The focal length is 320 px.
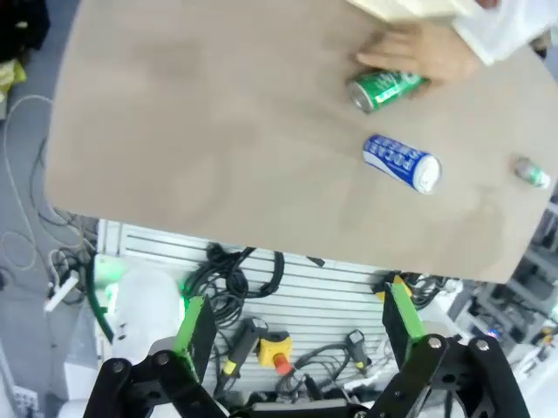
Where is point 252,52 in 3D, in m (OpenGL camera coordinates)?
(-0.037, 0.213, -0.378)

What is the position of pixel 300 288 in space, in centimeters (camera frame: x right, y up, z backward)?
(4.8, -17.9, -74.5)

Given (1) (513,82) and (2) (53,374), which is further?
(2) (53,374)

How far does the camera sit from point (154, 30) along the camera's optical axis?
1.087 ft

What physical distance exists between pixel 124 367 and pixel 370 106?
41.4 centimetres

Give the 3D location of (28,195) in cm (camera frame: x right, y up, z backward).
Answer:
(-116.4, 8.7, -112.6)

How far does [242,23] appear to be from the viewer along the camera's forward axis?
14.11 inches

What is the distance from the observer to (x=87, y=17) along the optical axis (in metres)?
0.294

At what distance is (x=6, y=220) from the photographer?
1.126 meters

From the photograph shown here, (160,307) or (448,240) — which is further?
(448,240)

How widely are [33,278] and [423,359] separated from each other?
1826 mm

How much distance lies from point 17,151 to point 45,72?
0.377 meters

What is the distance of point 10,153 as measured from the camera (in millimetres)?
1028

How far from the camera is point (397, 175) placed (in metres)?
0.402

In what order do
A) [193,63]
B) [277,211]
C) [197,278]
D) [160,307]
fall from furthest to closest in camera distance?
[197,278] > [160,307] > [277,211] > [193,63]

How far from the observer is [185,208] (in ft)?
1.448

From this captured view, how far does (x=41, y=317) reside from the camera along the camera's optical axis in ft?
4.536

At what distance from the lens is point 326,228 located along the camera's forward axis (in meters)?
0.523

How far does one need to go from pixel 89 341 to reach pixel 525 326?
3024 millimetres

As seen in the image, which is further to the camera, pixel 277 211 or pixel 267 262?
pixel 267 262

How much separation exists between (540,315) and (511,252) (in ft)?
5.689

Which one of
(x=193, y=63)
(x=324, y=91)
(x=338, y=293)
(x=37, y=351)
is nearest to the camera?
(x=193, y=63)

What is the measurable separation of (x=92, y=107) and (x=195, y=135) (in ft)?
0.487
